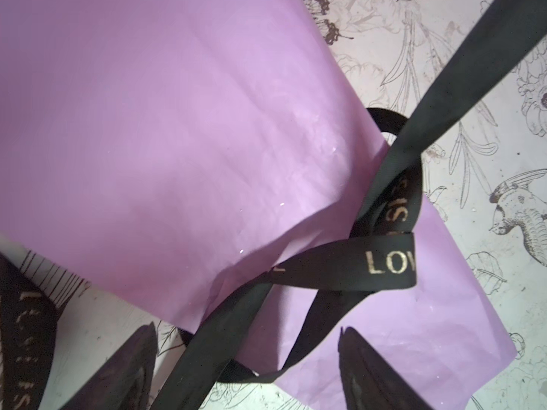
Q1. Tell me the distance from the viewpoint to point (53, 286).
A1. About 0.136 metres.

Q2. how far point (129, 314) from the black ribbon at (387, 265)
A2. About 0.146 metres.

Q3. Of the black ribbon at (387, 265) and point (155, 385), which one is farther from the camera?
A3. Point (155, 385).

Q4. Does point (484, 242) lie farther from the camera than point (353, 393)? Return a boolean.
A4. True

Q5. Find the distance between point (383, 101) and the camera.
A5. About 0.234 metres.

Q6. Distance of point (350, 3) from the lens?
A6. About 0.240 metres.

